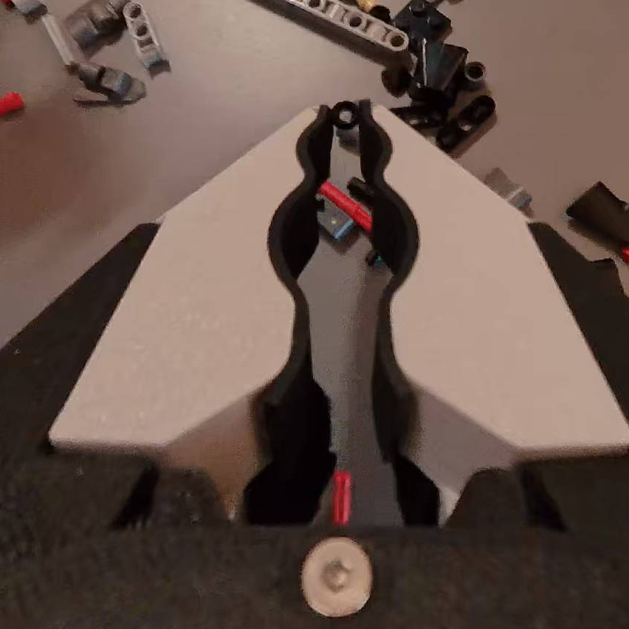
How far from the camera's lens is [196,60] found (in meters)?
0.20

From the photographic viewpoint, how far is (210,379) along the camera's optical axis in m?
0.07

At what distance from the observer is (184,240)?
3.60 inches

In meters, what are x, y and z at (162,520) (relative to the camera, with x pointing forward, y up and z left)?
(0.065, -0.018, 0.014)

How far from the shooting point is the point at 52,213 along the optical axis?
0.654ft

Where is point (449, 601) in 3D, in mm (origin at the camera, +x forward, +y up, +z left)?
(55, -22, -11)

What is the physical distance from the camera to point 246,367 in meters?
0.08

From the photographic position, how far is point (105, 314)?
0.270ft

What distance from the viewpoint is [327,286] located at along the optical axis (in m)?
0.19

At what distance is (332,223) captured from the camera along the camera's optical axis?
17.8 centimetres

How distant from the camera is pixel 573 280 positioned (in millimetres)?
84
